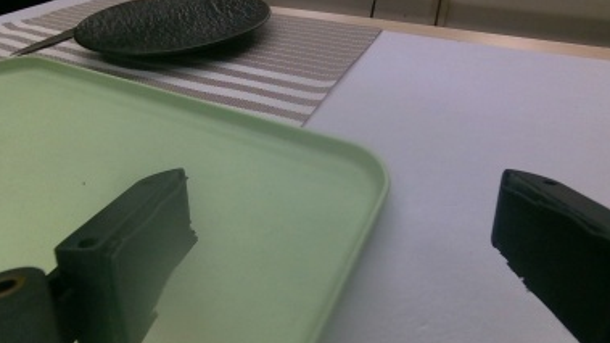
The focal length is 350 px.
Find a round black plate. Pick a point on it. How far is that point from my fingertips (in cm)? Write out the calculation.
Where the fingertips would meet: pixel (336, 181), depth ≈ 11.2 cm
Round black plate: pixel (174, 23), depth ≈ 40.0 cm
Ahead = object depth - fingertip depth = 40.0 - 11.2 = 28.8 cm
Right of the fingertips ≈ -16.2 cm
Down from the fingertips ≈ -16.4 cm
Total distance = √(ahead² + right² + down²) = √(28.8² + (-16.2)² + (-16.4)²) = 36.9 cm
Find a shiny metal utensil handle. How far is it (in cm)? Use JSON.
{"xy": [37, 44], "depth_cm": 38.8}
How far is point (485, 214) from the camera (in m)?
0.188
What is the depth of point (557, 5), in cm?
108.4
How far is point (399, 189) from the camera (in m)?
0.204
